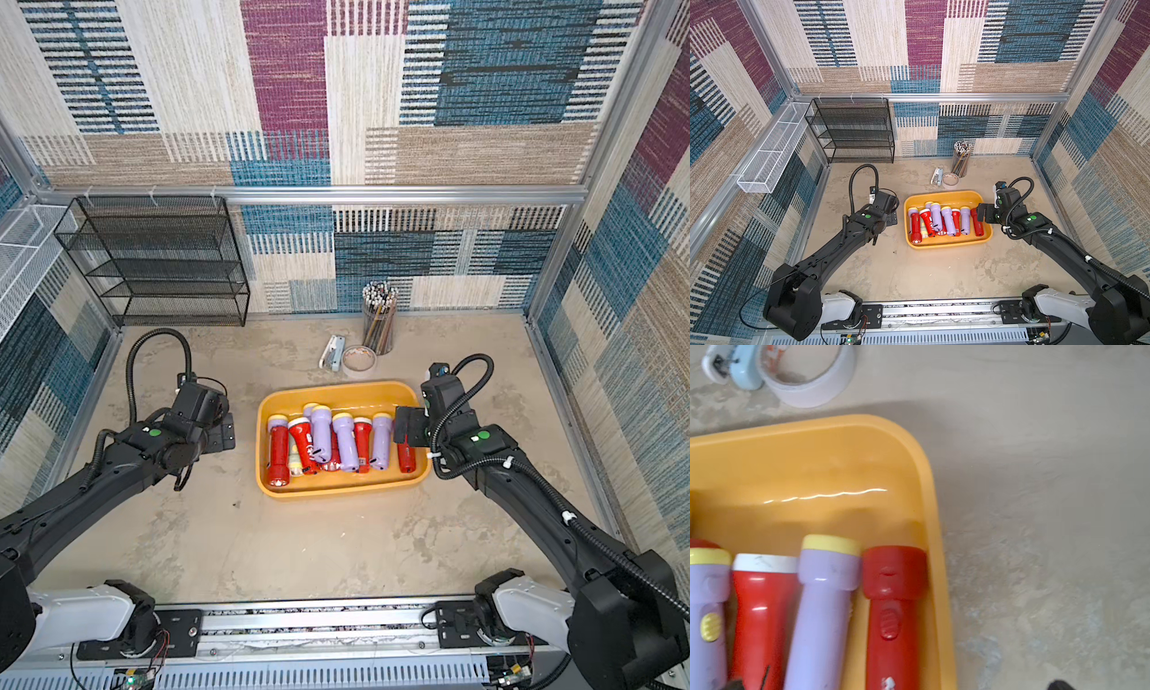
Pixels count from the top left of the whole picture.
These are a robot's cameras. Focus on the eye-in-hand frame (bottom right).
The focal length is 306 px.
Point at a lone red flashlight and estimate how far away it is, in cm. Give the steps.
Position in the image: (893, 651)
Opposite edges: (866, 653), (919, 653)
Apparent size = 919 − 866 = 53 px
Real size ≈ 3.4 cm
Distance = focal length × real size ÷ apparent size = 306 × 3.4 ÷ 53 = 19.6 cm
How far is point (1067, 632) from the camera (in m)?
0.215
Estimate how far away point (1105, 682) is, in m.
0.205
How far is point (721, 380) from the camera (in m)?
0.314
